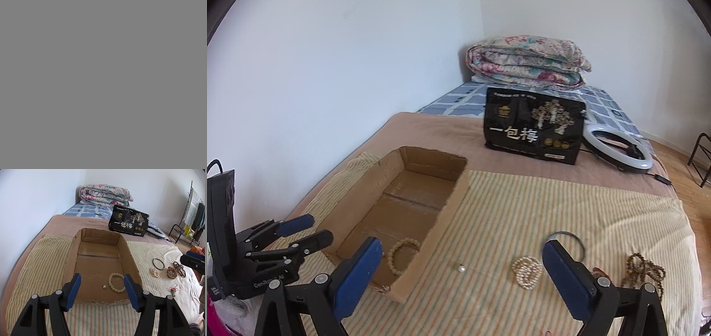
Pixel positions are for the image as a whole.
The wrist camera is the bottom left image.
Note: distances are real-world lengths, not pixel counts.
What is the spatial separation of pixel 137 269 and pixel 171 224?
2419mm

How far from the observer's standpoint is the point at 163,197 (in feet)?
4.200

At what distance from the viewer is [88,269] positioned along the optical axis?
255 mm

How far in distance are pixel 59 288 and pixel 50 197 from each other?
0.529 meters

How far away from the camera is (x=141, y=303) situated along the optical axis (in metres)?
0.062

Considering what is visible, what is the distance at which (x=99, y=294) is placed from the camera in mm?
204

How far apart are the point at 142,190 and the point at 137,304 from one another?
1891 mm

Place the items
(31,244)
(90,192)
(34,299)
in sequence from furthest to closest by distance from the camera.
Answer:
(90,192)
(31,244)
(34,299)

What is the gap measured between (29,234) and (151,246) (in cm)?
64.0

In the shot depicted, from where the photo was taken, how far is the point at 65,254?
28.5 cm

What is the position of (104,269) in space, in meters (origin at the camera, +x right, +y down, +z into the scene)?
(0.007, 0.052, 0.268)

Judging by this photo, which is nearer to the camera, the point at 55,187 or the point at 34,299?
the point at 34,299

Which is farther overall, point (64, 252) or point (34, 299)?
point (64, 252)

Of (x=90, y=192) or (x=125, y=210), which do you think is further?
(x=90, y=192)

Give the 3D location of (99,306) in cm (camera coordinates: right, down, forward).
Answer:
(-0.8, 13.3, 18.5)

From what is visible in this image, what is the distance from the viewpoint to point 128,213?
447mm

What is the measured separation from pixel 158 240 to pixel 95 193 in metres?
0.940

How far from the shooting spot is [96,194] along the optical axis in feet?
3.168

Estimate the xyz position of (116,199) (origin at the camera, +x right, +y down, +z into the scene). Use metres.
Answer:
(0.196, -0.727, 1.027)

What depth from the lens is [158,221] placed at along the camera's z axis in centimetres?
169.0

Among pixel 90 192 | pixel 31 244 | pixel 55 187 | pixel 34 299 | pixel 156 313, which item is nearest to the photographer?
pixel 34 299

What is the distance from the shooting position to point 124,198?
101.5cm

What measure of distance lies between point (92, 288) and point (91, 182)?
166.2 cm
